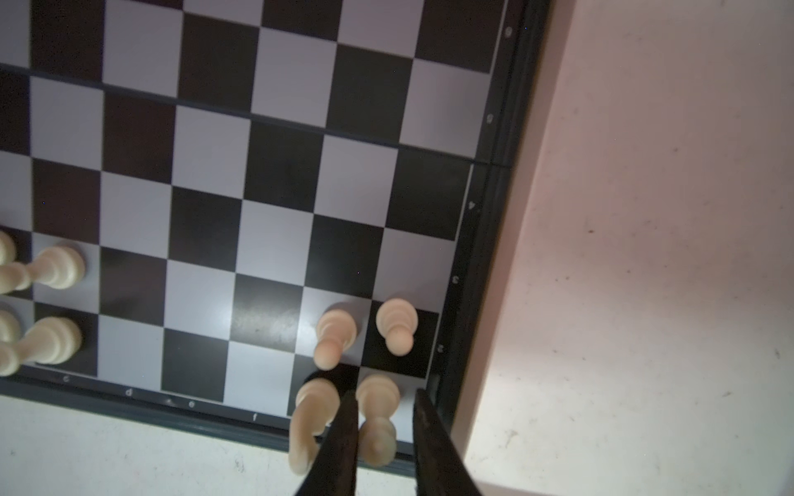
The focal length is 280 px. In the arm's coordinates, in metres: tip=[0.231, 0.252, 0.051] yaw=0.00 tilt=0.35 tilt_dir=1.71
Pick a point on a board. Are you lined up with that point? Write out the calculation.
Board: at (249, 150)
Going straight down, the gripper lands at: (381, 382)
Error right in the picture ≈ -0.049 m
Error up in the picture ≈ 0.082 m
Picture right, in the arm's axes = (cos(yaw), sin(yaw)) = (cos(0.00), sin(0.00)) = (1.000, 0.000)
Picture up, in the arm's axes = (-sin(yaw), cos(yaw)) = (0.000, 1.000)
Move = error right × picture right + error up × picture up = -0.049 × (1.000, 0.000) + 0.082 × (0.000, 1.000) = (-0.049, 0.082) m
Target = tip + move = (0.231, 0.252) + (-0.049, 0.082) = (0.182, 0.334) m
Length of the move = √((-0.049)² + 0.082²) = 0.096 m
Lined up (within 0.02 m)? 0.096 ≥ 0.02, so no
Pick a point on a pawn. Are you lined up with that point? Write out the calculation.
Pawn: at (398, 331)
Going straight down, the gripper lands at: (381, 382)
Error right in the picture ≈ 0.006 m
Error up in the picture ≈ 0.025 m
Picture right, in the arm's axes = (cos(yaw), sin(yaw)) = (cos(0.00), sin(0.00)) = (1.000, 0.000)
Picture up, in the arm's axes = (-sin(yaw), cos(yaw)) = (0.000, 1.000)
Move = error right × picture right + error up × picture up = 0.006 × (1.000, 0.000) + 0.025 × (0.000, 1.000) = (0.006, 0.025) m
Target = tip + move = (0.231, 0.252) + (0.006, 0.025) = (0.237, 0.277) m
Length of the move = √(0.006² + 0.025²) = 0.026 m
Lined up (within 0.02 m)? 0.026 ≥ 0.02, so no
